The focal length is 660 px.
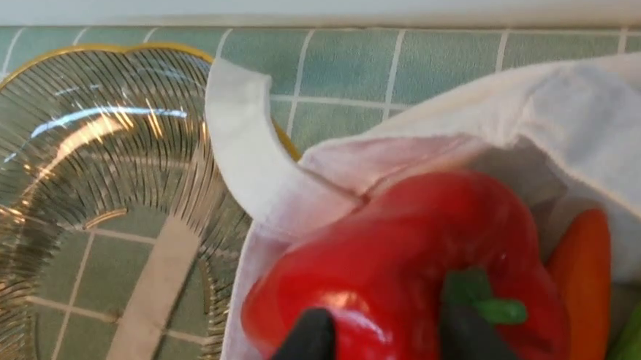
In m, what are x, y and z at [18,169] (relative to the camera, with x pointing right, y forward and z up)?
(-0.169, 0.382, 0.006)

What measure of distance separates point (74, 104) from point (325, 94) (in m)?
0.154

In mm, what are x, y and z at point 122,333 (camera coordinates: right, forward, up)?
(-97, 330, -75)

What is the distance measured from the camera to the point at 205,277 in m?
0.319

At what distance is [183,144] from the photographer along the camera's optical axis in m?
0.346

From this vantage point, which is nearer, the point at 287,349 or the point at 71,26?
the point at 287,349

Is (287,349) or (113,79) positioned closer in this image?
(287,349)

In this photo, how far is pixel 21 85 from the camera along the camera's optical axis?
15.74 inches

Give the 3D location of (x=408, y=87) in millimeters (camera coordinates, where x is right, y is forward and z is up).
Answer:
(40, 299, 42)

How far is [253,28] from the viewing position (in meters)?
0.348

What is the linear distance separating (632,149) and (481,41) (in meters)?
0.138

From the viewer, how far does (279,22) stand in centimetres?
34.3

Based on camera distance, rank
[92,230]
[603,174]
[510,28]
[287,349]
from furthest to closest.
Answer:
[92,230] > [510,28] > [603,174] > [287,349]

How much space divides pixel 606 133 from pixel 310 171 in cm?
9.4

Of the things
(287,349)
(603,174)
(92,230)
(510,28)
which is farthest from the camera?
(92,230)

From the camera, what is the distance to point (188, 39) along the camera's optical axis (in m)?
0.364

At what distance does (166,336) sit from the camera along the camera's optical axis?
32.1cm

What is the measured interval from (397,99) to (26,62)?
24.0 cm

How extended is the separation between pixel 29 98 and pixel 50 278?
0.110 meters

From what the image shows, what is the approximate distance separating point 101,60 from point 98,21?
33 mm

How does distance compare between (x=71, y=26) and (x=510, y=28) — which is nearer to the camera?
(x=510, y=28)

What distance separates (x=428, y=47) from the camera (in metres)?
0.300

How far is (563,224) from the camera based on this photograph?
0.228m
